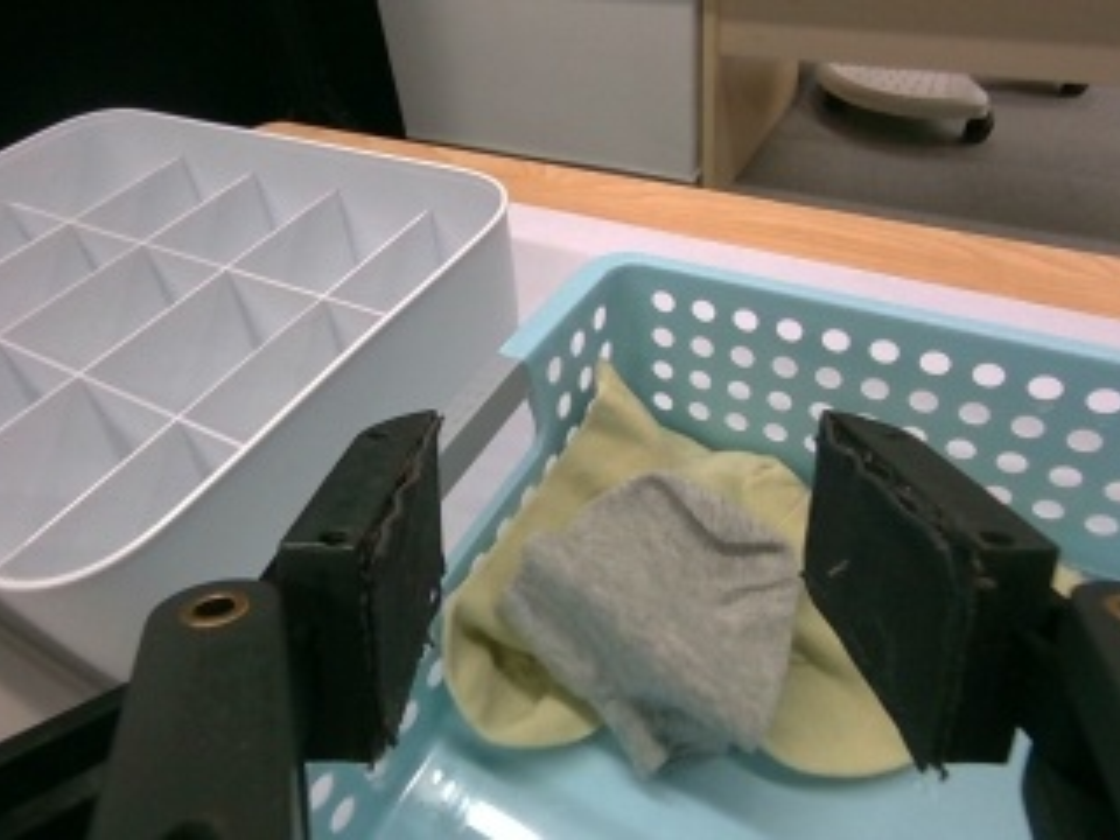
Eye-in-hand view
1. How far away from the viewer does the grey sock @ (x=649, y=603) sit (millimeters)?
206
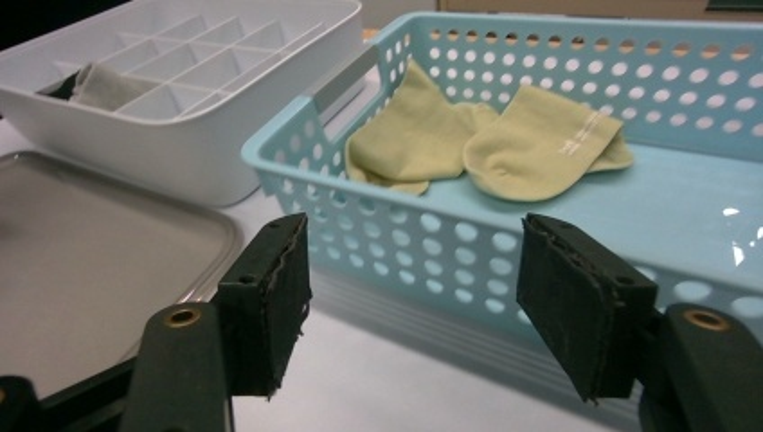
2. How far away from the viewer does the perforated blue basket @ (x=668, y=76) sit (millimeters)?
255
